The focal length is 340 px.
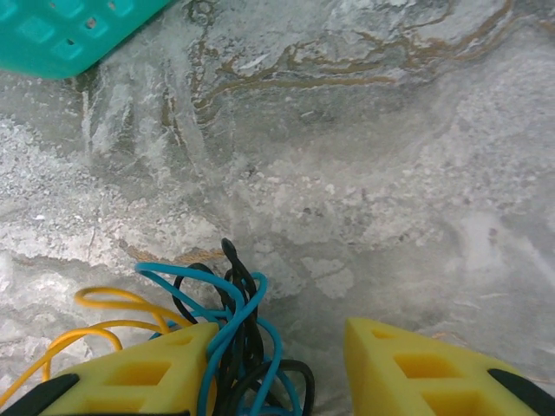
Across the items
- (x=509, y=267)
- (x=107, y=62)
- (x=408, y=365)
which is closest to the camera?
(x=408, y=365)

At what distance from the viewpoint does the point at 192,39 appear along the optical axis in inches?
4.67

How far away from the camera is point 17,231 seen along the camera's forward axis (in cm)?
12.1

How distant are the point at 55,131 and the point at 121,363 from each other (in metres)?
0.095

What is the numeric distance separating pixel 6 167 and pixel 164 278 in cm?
7.4

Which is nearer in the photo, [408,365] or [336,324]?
[408,365]

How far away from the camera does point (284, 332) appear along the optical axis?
106 millimetres

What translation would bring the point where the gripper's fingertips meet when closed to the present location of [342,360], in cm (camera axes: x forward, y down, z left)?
(1.0, 1.2, -1.8)

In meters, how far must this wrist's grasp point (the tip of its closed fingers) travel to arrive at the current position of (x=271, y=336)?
0.013

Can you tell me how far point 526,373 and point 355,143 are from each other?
0.084m

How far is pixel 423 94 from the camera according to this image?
107mm

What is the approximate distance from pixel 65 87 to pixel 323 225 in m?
0.107

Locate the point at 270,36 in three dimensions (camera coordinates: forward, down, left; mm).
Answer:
(115, -59, 3)

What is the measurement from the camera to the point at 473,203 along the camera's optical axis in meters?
0.102

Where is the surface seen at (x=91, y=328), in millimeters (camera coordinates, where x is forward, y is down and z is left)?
(114, 41, 64)

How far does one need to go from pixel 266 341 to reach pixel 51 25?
0.109 meters

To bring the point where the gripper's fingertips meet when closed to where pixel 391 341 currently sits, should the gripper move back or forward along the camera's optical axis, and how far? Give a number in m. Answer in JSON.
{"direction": "back", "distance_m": 0.018}

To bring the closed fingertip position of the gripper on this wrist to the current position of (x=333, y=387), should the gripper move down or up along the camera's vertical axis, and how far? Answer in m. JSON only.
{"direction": "down", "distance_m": 0.020}

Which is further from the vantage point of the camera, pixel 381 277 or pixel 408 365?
pixel 381 277

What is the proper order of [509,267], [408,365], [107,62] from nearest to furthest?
[408,365] < [509,267] < [107,62]

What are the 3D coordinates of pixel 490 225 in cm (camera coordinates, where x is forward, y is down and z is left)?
(10.1, 0.5, -6.4)

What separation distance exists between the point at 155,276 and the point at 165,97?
62mm

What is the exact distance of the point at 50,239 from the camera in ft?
0.392

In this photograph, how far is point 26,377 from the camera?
116mm

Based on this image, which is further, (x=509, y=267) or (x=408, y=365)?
(x=509, y=267)

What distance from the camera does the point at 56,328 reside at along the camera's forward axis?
116 mm

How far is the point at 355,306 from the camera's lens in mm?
104
